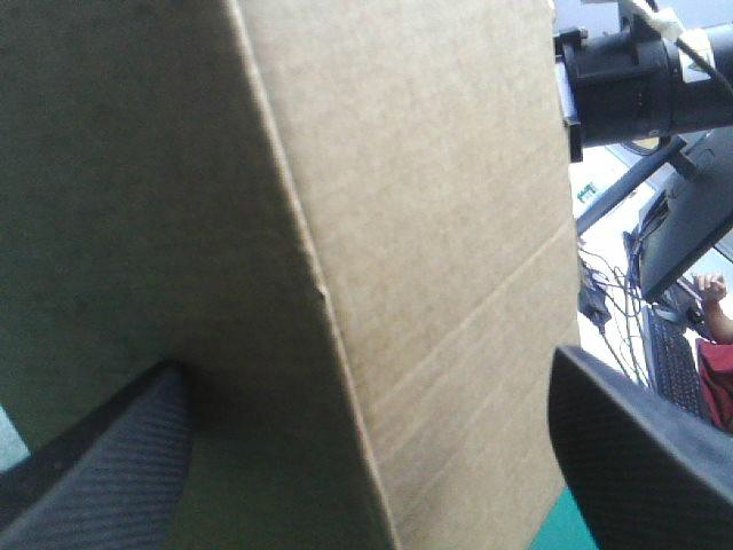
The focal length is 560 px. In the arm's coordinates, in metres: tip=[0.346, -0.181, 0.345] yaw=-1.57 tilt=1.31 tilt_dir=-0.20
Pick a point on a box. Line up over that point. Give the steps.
Box: at (402, 229)
Where the gripper would land: (369, 395)
Error right in the image: about -0.009 m (measured in the arm's xy plane; from this camera angle, the point appears right of the landing spot)
Error up in the image: about 0.024 m
Image right, in the arm's axes = (cos(yaw), sin(yaw)) = (cos(-1.57), sin(-1.57)) = (0.001, -1.000)
Image up, in the arm's axes = (-sin(yaw), cos(yaw)) = (1.000, 0.001)
Move = error right * image right + error up * image up = -0.009 * (0.001, -1.000) + 0.024 * (1.000, 0.001) = (0.024, 0.009) m
New position = tip + move = (0.346, -0.181) + (0.024, 0.009) = (0.370, -0.172) m
Distance to move = sqrt(0.024^2 + 0.009^2) = 0.026 m
Lined up to begin with (within 0.02 m)? 0.026 >= 0.02, so no
